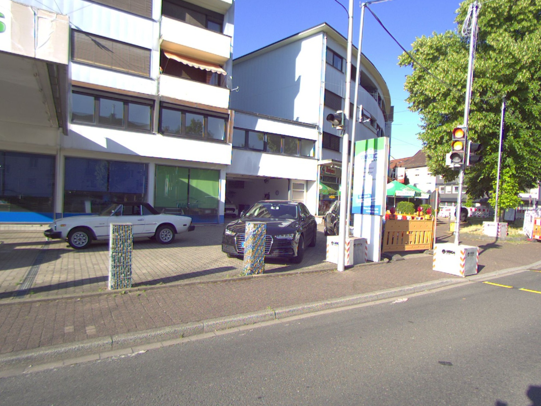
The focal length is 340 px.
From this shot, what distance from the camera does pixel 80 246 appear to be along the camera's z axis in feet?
31.0

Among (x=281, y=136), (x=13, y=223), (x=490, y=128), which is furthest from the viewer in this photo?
(x=281, y=136)

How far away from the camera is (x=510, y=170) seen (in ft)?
52.2

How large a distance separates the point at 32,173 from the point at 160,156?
5.16m

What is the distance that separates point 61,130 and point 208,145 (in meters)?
6.18

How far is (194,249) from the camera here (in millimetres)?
9286

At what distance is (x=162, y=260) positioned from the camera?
7622 millimetres

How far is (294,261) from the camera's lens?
314 inches

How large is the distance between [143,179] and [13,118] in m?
5.27

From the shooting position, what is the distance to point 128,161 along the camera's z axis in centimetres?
1605

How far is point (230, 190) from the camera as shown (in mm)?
27083

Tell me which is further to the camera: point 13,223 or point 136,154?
point 136,154

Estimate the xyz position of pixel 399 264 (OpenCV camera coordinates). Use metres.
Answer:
(3.08, 1.41, 8.00)

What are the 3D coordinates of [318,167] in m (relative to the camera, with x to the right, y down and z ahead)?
(3.11, -2.18, 21.74)

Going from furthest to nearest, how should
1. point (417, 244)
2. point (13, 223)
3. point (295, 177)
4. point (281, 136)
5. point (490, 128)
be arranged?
point (281, 136)
point (295, 177)
point (490, 128)
point (13, 223)
point (417, 244)

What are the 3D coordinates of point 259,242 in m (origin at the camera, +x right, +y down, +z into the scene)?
(-0.21, 0.72, 6.52)

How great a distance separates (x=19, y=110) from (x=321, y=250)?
35.1 ft

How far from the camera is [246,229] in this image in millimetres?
6481

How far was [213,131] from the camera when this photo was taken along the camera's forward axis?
19.1 m

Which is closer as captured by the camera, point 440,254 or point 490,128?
point 440,254

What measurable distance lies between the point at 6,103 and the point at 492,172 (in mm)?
19976

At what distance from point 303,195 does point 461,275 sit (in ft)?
49.3

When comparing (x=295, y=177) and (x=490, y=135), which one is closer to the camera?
(x=490, y=135)
